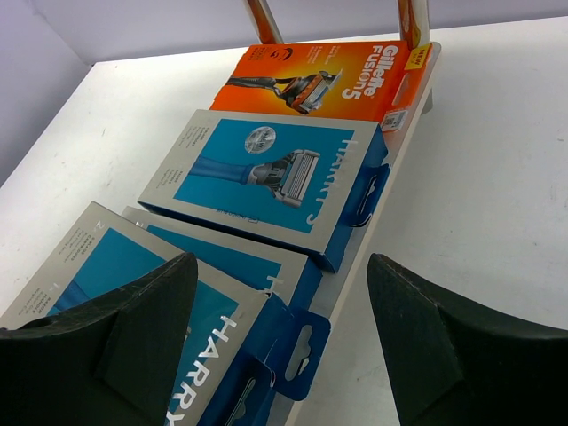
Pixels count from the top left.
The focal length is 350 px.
If the gripper moved a little to the left in this view, would it get closer to the orange pack? Answer in JSON. Answer: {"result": "no"}
From the camera's view, if the gripper moved a little rightward, would the space between it and the orange pack get smaller or larger? Answer in JSON. Answer: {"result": "smaller"}
